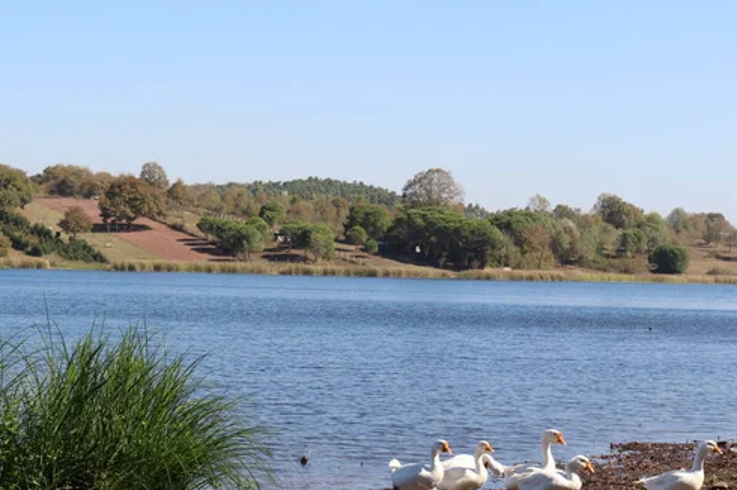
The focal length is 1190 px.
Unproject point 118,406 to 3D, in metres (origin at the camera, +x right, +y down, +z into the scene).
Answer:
(-2.09, 1.35, 9.87)

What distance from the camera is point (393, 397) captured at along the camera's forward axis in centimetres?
2799

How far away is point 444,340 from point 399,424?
27.4m

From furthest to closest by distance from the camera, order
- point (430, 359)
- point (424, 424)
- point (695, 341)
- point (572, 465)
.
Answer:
1. point (695, 341)
2. point (430, 359)
3. point (424, 424)
4. point (572, 465)

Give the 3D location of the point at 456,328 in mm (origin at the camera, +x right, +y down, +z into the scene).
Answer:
(4411, 4190, 59887)

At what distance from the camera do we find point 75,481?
9741mm

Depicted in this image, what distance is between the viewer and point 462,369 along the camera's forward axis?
37.0 metres

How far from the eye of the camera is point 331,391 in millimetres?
28414

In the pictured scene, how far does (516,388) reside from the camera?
1237 inches

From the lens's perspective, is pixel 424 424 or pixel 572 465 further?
pixel 424 424

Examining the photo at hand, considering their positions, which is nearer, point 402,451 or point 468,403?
point 402,451

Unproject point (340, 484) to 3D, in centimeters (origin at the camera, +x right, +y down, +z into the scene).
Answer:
(-39, 337, 1672)

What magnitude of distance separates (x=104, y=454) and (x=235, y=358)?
86.8 ft

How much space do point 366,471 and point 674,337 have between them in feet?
139

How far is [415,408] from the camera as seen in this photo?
85.7 ft

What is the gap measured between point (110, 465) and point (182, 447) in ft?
2.04

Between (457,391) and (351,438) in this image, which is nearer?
(351,438)

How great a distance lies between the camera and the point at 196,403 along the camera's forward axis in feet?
34.1

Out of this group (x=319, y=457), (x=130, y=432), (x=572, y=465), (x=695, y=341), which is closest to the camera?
(x=130, y=432)

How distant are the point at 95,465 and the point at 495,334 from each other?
4664 centimetres

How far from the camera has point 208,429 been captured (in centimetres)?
1033

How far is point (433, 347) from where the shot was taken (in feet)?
151

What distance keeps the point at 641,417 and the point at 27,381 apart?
18584 mm
